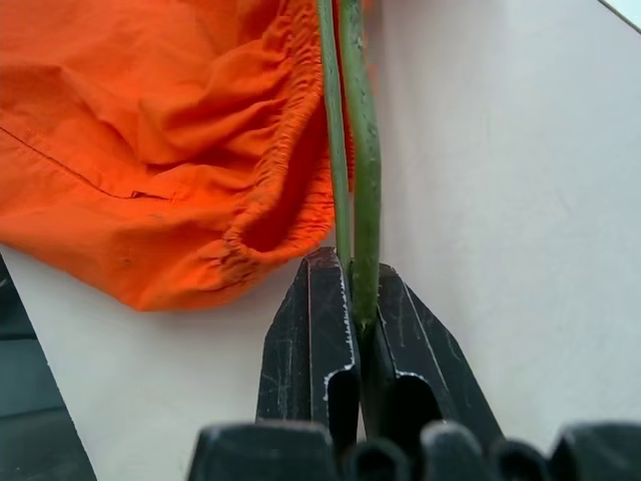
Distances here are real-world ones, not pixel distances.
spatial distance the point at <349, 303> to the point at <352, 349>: 10 mm
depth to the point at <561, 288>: 143 mm
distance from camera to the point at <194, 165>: 153 mm
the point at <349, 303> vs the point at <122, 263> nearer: The point at <349, 303>
